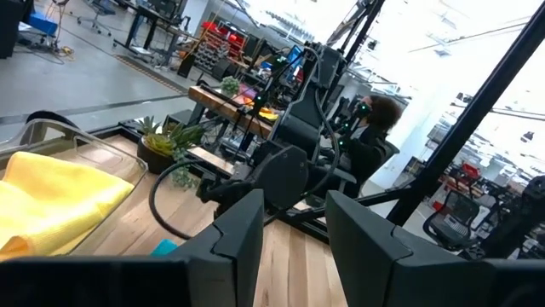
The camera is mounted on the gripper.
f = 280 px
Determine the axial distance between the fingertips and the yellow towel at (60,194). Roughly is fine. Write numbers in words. Twenty centimetres.
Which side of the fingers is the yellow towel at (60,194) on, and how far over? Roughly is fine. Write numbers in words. Twenty-eight centimetres to the left.
